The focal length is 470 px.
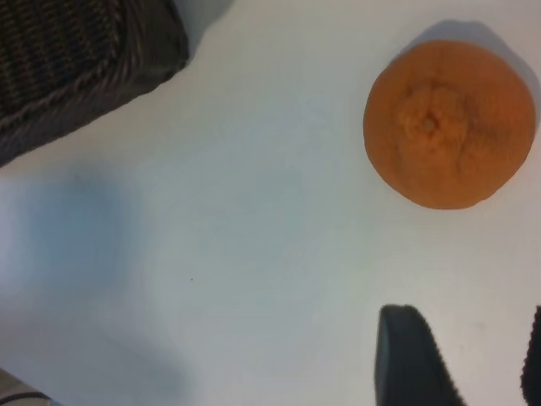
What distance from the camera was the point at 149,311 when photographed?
0.421 metres

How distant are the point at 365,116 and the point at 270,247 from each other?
5.02 inches

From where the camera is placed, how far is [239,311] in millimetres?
387

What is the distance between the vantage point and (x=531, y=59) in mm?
287

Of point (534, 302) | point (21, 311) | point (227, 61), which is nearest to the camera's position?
point (534, 302)

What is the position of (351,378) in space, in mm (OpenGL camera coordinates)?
(60, -130, -359)

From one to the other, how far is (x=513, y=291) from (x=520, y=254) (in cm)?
2.5

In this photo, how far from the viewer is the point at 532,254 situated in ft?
0.992

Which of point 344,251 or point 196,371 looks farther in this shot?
point 196,371

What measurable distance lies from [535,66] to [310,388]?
27.4 centimetres

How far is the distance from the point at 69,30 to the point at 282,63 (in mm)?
143

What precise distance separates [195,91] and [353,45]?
0.419 ft

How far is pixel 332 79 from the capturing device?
1.092ft

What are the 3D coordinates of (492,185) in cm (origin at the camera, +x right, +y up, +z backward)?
(12.7, 1.0, -27.3)

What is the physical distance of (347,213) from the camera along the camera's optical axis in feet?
1.124

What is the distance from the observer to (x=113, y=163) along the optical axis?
41.4 centimetres

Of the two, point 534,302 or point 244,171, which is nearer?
point 534,302

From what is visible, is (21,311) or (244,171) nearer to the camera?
(244,171)

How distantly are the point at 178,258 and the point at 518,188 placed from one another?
0.260 m

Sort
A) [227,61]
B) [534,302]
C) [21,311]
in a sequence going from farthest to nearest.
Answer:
1. [21,311]
2. [227,61]
3. [534,302]

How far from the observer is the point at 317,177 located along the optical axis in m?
0.347

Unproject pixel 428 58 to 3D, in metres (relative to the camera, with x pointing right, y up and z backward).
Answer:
(0.089, 0.081, -0.267)

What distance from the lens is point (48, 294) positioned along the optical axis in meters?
0.462
